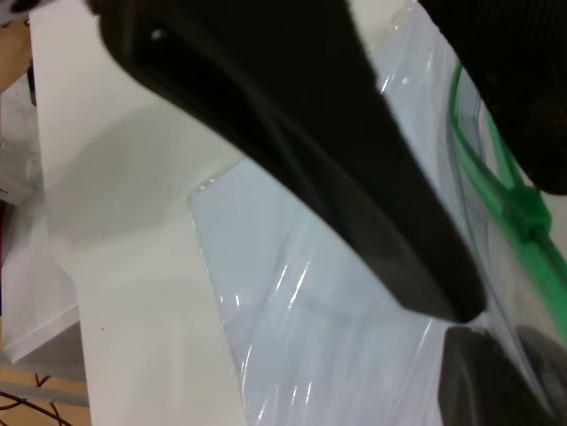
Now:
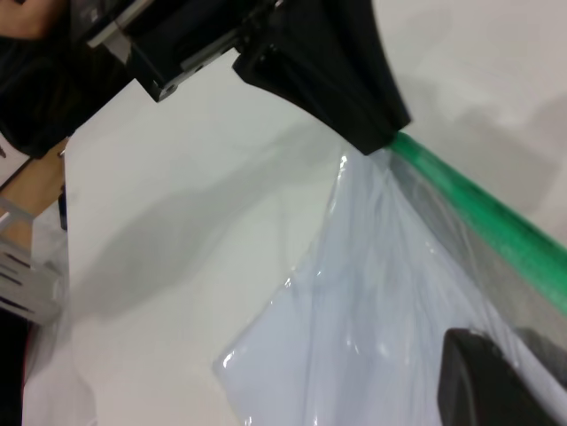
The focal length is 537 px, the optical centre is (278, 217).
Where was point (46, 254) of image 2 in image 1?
[17, 131]
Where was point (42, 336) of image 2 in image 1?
[18, 217]
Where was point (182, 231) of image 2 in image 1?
[170, 110]
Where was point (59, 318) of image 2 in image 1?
[35, 199]
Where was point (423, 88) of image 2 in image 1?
out of view
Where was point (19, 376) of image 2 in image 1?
out of view
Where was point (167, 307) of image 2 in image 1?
[154, 196]
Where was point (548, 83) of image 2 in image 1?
out of view
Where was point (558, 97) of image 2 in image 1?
out of view
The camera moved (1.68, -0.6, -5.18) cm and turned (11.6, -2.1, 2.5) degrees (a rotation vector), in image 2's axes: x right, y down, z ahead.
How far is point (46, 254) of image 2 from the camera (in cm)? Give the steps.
In image 1: (17, 131)
Lens distortion: small
Without the rotation = (17, 131) rotated by (-11.6, 2.1, -2.5) degrees = (42, 252)
Parallax in x = 42 − 46 = -4 px, too small to triangulate
Estimated depth ≈ 120.8 cm
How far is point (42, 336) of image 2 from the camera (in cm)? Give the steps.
In image 1: (18, 217)
Lens distortion: small
Without the rotation = (18, 217) rotated by (-11.6, 2.1, -2.5) degrees = (39, 337)
Parallax in x = 39 − 42 = -3 px, too small to triangulate
Estimated depth ≈ 101.7 cm
